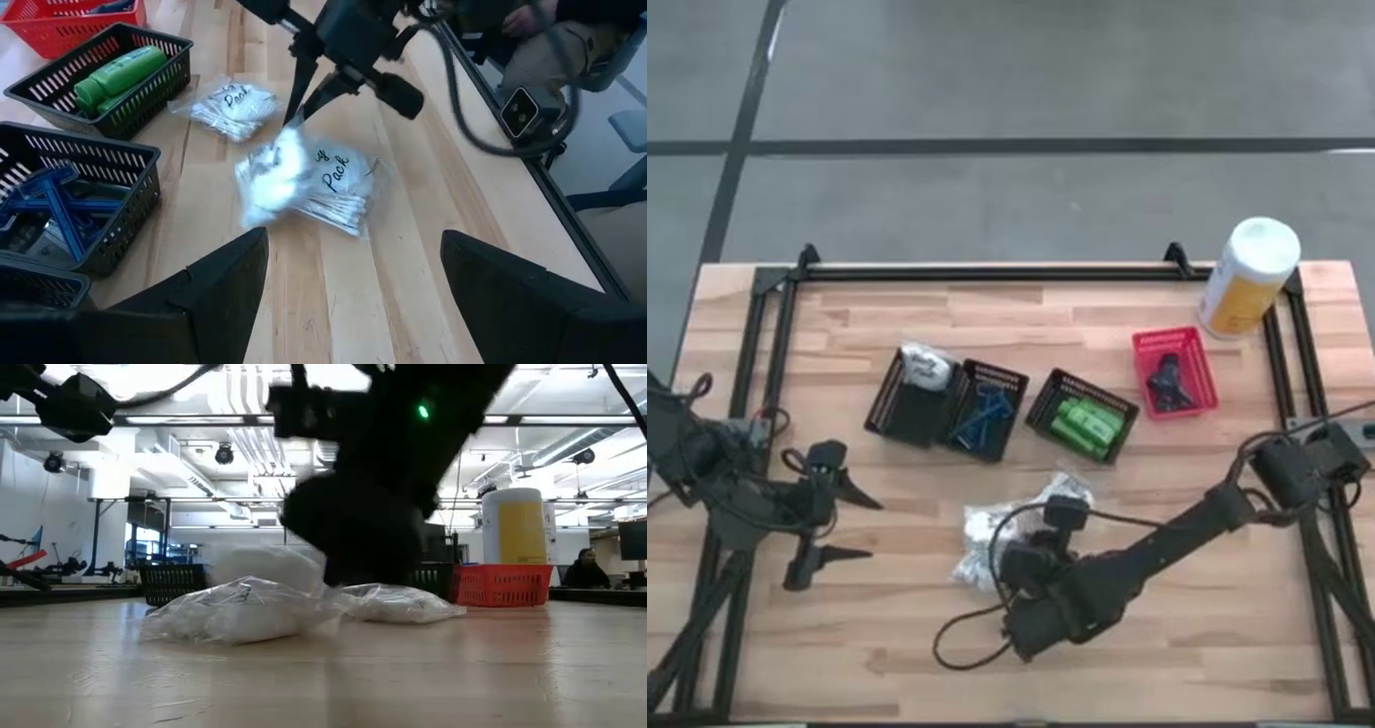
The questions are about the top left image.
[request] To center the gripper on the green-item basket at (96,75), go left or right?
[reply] left
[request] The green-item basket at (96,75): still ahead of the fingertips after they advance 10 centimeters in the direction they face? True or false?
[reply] true
